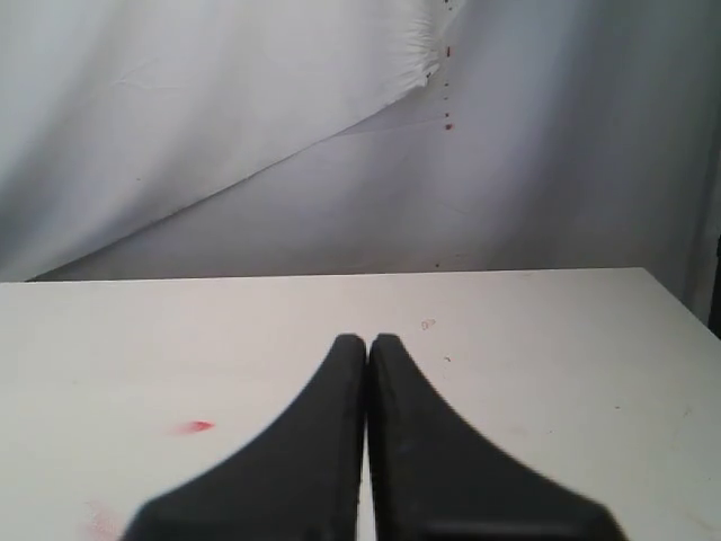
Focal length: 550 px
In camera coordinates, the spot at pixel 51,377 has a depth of 526 millimeters.
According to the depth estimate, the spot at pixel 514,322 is 584 millimeters from the camera.
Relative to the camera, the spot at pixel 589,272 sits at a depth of 693 millimeters.
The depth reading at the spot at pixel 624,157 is 934 millimeters.
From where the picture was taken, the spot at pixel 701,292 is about 1016 millimeters away.
